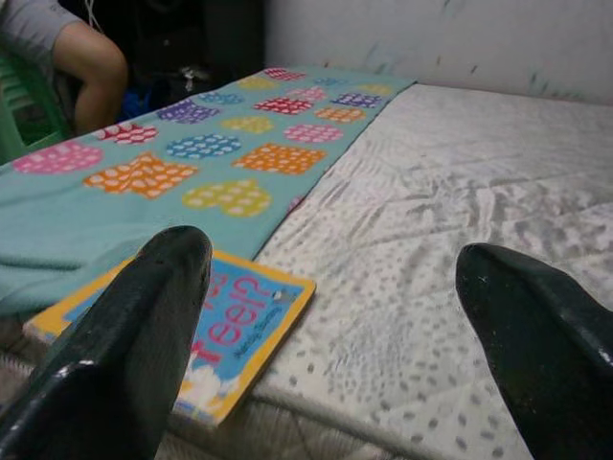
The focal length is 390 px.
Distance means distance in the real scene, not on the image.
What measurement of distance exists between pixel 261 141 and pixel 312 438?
1.944ft

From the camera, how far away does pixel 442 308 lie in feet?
1.185

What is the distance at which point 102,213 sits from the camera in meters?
0.482

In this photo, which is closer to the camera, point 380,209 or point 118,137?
point 380,209

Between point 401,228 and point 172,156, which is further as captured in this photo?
point 172,156

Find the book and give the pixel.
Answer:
(239, 320)

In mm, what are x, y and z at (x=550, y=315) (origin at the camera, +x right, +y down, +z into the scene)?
(41, 15, 66)

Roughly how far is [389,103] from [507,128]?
311mm

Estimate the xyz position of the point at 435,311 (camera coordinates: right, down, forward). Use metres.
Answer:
(0.116, 0.075, 0.356)

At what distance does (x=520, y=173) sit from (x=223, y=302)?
0.569 meters

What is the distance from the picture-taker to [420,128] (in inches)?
34.20

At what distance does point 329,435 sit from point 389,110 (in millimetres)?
888

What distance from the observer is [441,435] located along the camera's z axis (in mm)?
254

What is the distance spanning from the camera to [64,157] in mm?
636

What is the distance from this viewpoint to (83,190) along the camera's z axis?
537 millimetres

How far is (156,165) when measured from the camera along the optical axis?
62.5cm

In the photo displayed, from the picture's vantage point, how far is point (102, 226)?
0.451m

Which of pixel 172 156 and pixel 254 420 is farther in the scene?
pixel 172 156
